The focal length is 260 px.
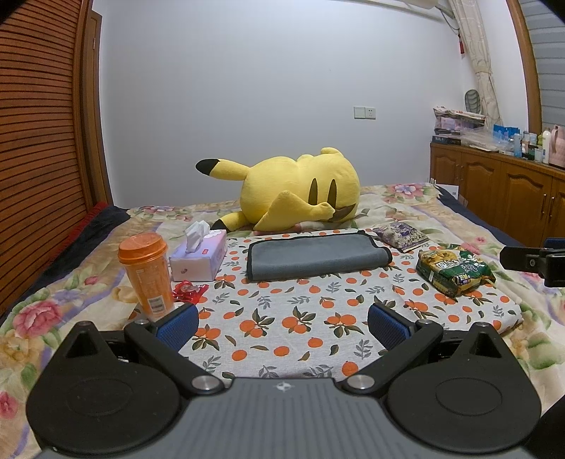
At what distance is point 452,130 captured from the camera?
59.40 inches

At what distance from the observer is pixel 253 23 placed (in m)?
1.36

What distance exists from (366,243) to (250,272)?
0.962ft

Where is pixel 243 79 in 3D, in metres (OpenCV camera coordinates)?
(-0.284, -1.132, 1.528)

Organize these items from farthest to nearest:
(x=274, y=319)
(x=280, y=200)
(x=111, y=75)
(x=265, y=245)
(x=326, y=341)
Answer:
(x=111, y=75) > (x=280, y=200) > (x=265, y=245) > (x=274, y=319) > (x=326, y=341)

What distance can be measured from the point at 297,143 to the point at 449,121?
117.7 centimetres

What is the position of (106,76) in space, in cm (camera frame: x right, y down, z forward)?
(-137.8, -129.9, 134.4)

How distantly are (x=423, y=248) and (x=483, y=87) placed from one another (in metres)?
1.68

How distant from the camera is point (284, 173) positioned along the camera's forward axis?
775 mm

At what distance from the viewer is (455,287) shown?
388 millimetres

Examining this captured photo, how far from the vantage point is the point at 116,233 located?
2.426 feet

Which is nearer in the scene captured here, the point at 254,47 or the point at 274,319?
the point at 274,319

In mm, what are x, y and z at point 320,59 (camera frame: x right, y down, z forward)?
(251, -1308, 1510)

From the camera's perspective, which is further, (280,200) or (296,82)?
(296,82)

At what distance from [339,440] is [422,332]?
0.187ft

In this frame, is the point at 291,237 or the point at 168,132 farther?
the point at 168,132

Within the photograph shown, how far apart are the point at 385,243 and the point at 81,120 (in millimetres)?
1116

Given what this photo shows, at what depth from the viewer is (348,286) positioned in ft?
1.53

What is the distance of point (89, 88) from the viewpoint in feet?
4.04

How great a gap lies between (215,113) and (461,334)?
6.141 feet

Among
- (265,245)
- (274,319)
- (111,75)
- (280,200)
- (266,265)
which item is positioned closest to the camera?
(274,319)

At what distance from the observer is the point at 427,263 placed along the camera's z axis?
454 millimetres

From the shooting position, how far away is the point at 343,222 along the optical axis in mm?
848
